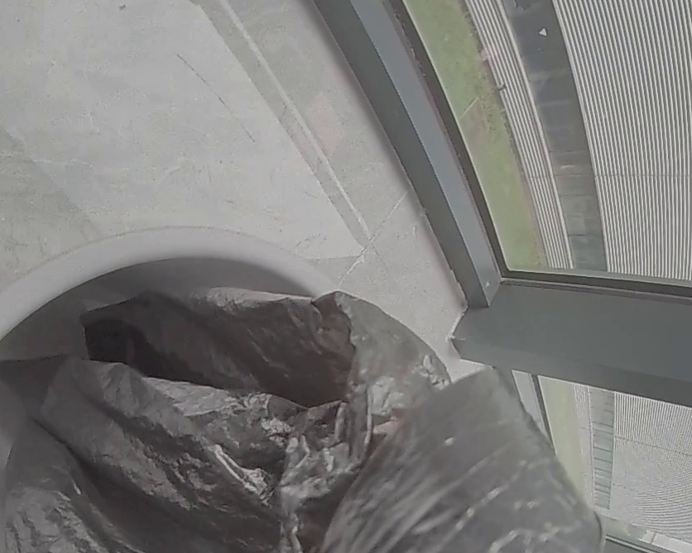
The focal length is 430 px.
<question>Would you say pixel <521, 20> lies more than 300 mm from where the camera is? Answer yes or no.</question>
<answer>yes</answer>
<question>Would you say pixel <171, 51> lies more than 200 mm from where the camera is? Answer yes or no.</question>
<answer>yes</answer>
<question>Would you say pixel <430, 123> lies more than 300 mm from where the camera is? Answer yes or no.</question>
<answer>yes</answer>
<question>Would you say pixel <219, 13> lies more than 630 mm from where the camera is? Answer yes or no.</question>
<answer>no</answer>
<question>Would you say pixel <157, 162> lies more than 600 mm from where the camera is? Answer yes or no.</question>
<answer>no</answer>
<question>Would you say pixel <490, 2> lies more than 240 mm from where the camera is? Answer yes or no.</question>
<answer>yes</answer>
